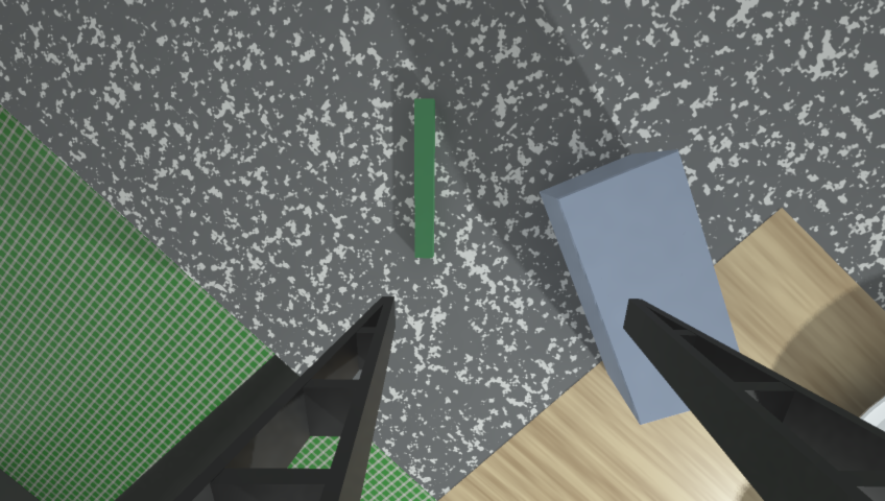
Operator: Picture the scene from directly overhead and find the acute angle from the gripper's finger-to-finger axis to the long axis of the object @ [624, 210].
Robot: 66 degrees
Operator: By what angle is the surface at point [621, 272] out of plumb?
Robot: 90 degrees
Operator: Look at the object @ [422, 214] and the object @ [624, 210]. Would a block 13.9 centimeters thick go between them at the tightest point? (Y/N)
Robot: N
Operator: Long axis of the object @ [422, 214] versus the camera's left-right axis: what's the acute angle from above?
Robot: 89 degrees
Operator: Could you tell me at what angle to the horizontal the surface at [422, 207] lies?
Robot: 0 degrees
